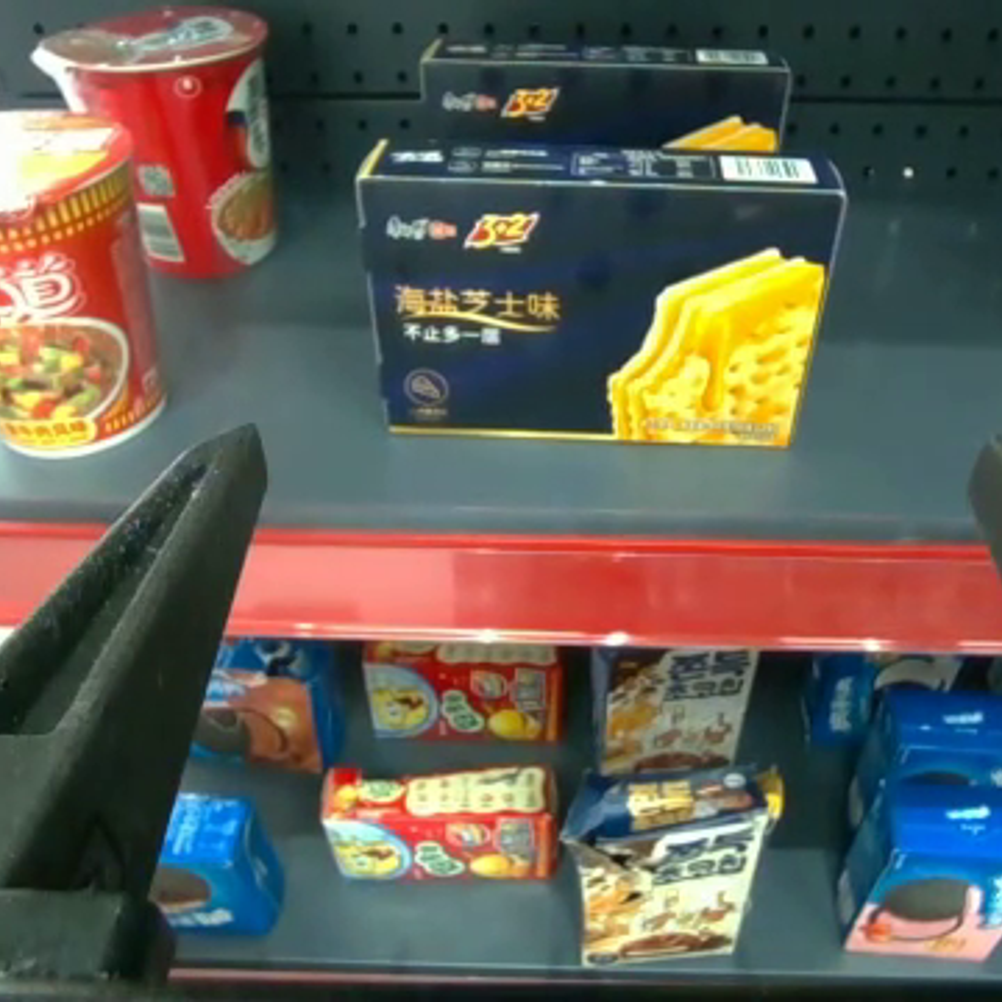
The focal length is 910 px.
<question>From the camera's view, compared with the blue cracker box @ (221, 875), is the navy cracker box @ (597, 279) right or left?</question>
<answer>right</answer>
<question>Which direction, right or left, would a robot push the red cup to get it to the navy cracker box @ (597, 279)?</question>
<answer>right</answer>
<question>Considering the gripper fingers open to 30 cm, is the navy cracker box @ (597, 279) narrow enough to fit between them? (Y/N)</question>
<answer>Y.</answer>
<question>Against the blue cracker box @ (221, 875), is the red cup farther from or nearer to the camera? Reply farther or closer.</question>
<answer>closer</answer>
<question>is the navy cracker box @ (597, 279) down or up from the blue cracker box @ (221, 875) in the photo? one word answer</question>
<answer>up</answer>
